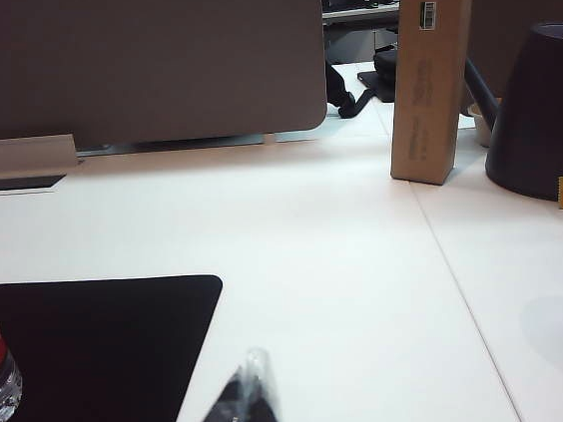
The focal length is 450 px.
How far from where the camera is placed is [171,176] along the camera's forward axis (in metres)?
0.703

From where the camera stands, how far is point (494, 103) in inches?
23.15

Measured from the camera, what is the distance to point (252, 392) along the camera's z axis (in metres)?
0.088

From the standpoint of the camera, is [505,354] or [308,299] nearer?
[505,354]

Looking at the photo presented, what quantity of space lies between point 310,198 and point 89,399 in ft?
1.126

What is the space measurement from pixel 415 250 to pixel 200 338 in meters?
0.220

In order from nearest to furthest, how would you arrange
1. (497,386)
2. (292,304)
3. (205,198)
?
(497,386), (292,304), (205,198)

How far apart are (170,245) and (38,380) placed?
196 mm

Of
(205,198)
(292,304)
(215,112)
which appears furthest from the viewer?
(215,112)

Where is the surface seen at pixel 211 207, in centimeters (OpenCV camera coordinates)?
(-9.1, -0.5, 58.6)

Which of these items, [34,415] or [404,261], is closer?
[34,415]

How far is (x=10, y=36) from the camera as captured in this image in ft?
2.304

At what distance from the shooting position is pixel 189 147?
0.826 meters

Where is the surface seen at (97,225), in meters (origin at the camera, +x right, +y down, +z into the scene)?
(-0.230, 0.019, 0.573)

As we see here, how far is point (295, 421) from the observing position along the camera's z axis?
0.940 ft

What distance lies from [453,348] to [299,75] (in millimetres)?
498

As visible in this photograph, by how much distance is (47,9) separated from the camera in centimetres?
68.2

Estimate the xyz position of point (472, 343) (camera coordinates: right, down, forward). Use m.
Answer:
(0.138, 0.096, 0.327)

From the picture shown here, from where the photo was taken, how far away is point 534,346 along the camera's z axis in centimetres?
31.8

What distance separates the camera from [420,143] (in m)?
0.549

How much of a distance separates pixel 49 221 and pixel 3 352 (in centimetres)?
32.4

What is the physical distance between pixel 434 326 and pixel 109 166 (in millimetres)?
618

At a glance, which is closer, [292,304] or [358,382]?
[358,382]
